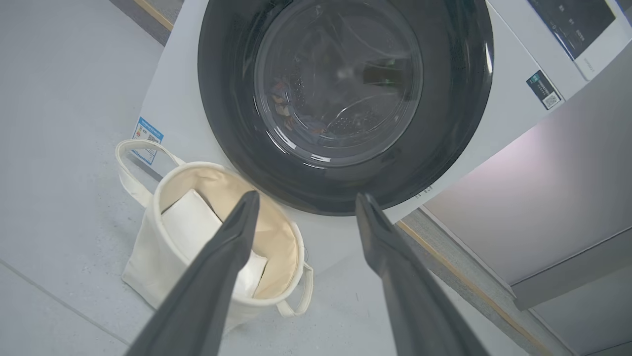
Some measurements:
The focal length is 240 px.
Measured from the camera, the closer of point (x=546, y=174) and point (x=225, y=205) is point (x=225, y=205).
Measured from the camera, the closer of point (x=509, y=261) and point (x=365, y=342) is point (x=365, y=342).
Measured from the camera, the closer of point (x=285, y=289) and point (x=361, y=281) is point (x=285, y=289).
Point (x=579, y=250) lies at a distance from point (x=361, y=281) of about 64 inches.
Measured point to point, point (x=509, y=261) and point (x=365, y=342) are 59 inches apart.
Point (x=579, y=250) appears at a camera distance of 57 inches.
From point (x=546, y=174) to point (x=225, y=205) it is 65 inches.
